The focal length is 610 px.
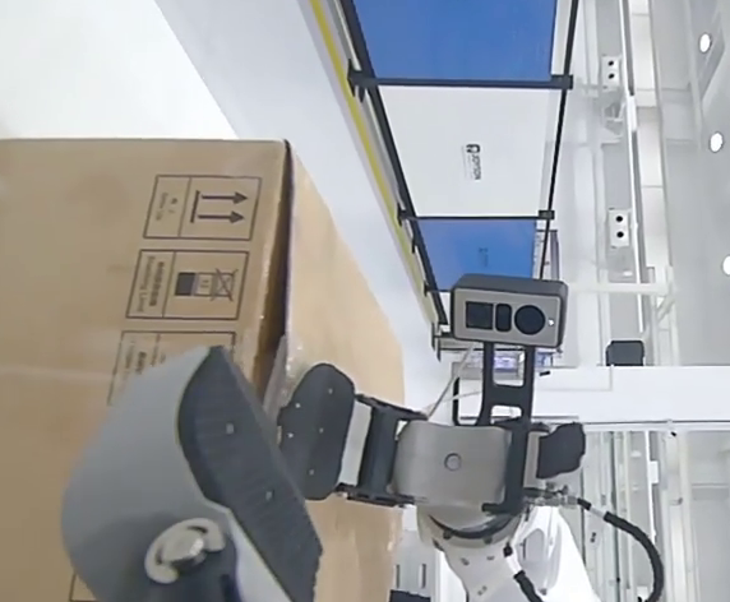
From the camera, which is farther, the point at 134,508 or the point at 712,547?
the point at 712,547

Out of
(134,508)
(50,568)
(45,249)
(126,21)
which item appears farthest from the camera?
(126,21)

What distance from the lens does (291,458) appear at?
26.5cm

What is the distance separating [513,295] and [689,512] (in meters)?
6.454

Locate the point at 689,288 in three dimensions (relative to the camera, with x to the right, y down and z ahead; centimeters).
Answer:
(338.6, -17.8, 594.0)

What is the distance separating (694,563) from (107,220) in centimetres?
667.4

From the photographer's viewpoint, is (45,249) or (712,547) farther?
(712,547)

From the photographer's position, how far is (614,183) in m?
5.995

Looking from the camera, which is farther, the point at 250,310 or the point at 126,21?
the point at 126,21

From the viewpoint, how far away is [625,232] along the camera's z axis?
19.526ft

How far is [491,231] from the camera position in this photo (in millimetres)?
4261

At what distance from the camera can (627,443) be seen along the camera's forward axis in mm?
6099

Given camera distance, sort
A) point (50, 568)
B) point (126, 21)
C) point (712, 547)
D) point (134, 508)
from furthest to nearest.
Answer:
point (712, 547) > point (126, 21) > point (50, 568) > point (134, 508)

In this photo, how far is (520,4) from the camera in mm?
2715

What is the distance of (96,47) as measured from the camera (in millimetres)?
470

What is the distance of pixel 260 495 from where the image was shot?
103 millimetres

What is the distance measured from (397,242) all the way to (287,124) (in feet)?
6.164

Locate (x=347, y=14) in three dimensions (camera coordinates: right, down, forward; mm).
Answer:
(-70, -1274, 2939)

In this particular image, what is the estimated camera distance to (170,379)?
0.104 metres

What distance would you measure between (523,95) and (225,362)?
3.317 meters

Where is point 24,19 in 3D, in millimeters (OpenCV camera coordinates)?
(-187, -156, 408)

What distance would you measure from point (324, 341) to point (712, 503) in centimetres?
654.4

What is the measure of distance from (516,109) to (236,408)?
3377 mm
